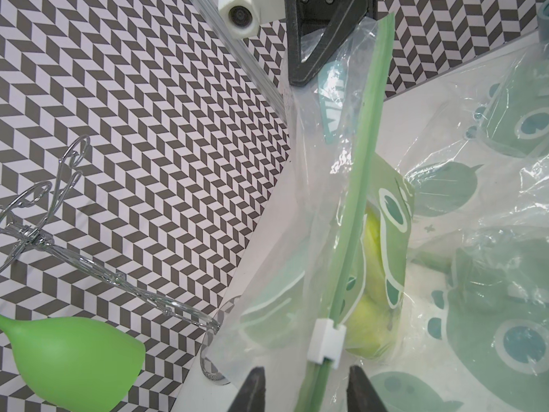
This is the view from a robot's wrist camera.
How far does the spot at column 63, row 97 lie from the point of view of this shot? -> 0.469 metres, roughly.
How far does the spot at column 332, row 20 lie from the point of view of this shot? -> 0.181 metres, roughly.
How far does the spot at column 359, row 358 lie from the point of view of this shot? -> 0.286 metres, roughly.
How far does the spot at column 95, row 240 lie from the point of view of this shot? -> 0.481 metres, roughly.
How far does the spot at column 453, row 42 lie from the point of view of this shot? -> 0.552 metres, roughly.
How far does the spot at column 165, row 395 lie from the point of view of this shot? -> 0.509 metres, roughly.
